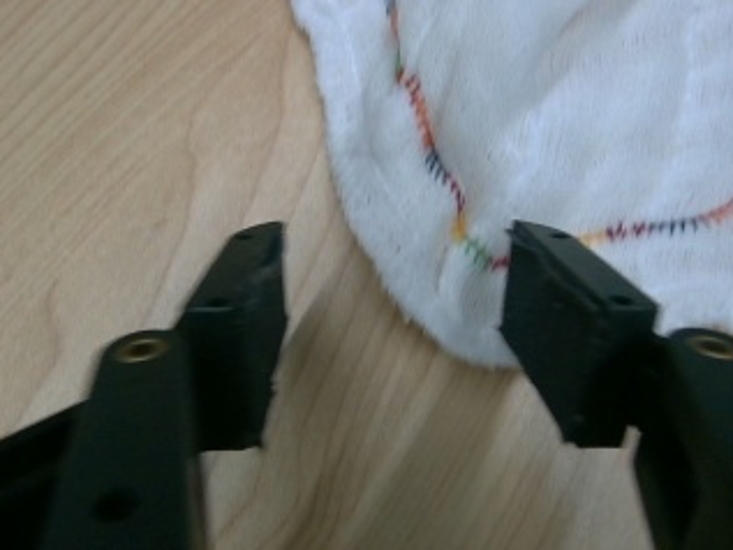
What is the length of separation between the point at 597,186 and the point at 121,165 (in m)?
0.116

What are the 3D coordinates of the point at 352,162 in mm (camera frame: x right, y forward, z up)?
(-3, 121, 27)

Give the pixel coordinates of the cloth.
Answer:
(588,112)

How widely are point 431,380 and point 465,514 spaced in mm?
27

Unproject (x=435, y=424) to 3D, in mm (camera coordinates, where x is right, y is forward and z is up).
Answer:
(15, 107, -32)

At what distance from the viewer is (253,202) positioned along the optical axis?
0.126m

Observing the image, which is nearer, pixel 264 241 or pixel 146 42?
pixel 264 241

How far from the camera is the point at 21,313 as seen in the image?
0.115 meters

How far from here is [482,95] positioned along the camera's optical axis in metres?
0.120

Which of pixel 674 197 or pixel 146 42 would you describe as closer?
pixel 674 197

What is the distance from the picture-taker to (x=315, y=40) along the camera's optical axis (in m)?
0.143

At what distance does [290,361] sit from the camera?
0.367 feet

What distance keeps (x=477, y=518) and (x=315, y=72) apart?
119 millimetres

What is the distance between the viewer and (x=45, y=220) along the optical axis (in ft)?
0.406

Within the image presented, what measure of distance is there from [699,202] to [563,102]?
0.038 meters

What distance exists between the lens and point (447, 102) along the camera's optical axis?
121 mm

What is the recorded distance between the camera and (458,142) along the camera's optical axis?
0.115m

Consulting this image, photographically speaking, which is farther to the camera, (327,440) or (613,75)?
(613,75)
